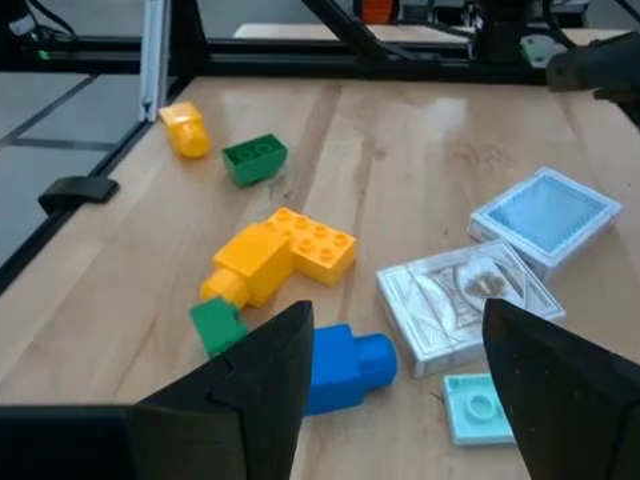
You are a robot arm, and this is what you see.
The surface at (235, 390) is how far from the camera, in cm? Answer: 6.3 cm.
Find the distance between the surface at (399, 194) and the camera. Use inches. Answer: 13.6 in.
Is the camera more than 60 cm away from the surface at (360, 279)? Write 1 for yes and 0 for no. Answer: 0
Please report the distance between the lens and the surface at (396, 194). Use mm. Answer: 345 mm.
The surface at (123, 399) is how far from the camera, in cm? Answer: 23.9 cm.
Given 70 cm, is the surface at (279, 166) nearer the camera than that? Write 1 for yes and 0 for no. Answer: 1
